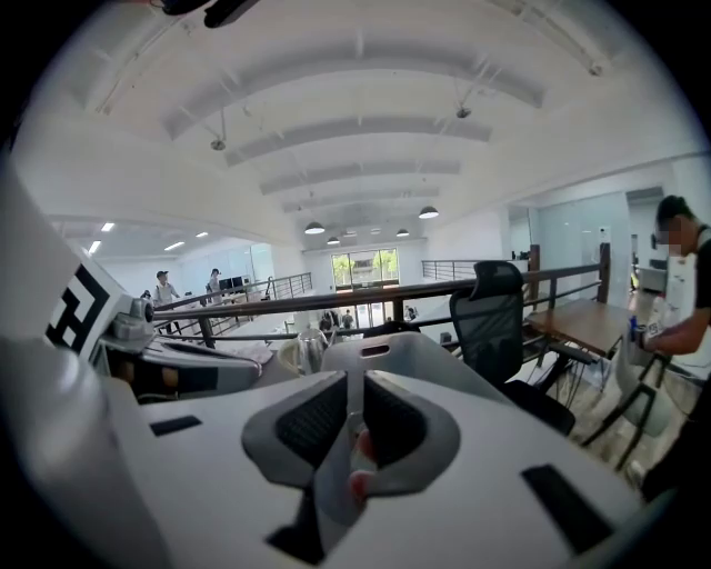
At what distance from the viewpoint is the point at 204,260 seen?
15.750ft

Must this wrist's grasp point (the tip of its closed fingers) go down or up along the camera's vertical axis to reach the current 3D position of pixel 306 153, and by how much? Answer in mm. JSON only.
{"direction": "up", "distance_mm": 2852}

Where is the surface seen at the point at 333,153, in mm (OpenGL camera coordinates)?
(-530, 2891, -3084)

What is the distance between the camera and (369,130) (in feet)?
7.806

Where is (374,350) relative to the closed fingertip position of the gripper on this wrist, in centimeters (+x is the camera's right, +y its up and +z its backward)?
(5.2, -11.8, -32.2)

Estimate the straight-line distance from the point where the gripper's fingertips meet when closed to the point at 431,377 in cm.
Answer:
34.0

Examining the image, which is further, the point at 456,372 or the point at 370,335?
the point at 370,335

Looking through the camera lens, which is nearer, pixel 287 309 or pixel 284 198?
pixel 287 309

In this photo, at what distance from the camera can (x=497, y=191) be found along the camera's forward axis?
2.713 m

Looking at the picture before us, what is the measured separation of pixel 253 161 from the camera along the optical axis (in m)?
2.661

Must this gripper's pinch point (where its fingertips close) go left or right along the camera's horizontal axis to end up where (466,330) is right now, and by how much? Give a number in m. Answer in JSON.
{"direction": "right", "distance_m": 0.491}

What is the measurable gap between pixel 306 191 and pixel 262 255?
8.244 feet

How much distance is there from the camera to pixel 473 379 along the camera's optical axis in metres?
0.233

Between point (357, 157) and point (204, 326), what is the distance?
417.5 cm

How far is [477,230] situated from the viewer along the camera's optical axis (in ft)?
12.551

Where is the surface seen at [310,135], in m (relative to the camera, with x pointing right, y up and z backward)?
(-0.860, 2.735, -2.360)

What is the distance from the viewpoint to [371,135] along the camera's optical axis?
257.1 centimetres

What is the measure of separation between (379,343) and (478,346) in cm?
57.3

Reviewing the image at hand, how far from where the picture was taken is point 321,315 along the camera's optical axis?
7.671 metres

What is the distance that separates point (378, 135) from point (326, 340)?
3737mm

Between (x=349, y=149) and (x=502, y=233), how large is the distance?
3939 millimetres

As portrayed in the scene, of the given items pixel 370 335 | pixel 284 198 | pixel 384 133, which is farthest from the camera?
pixel 284 198

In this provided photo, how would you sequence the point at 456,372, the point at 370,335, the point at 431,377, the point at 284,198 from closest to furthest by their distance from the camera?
the point at 456,372
the point at 431,377
the point at 370,335
the point at 284,198

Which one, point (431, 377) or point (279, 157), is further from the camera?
point (279, 157)

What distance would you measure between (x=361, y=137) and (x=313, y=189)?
2.137 meters

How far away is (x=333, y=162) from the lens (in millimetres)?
3432

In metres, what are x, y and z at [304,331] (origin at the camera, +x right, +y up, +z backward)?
(-0.211, -0.180, -0.636)
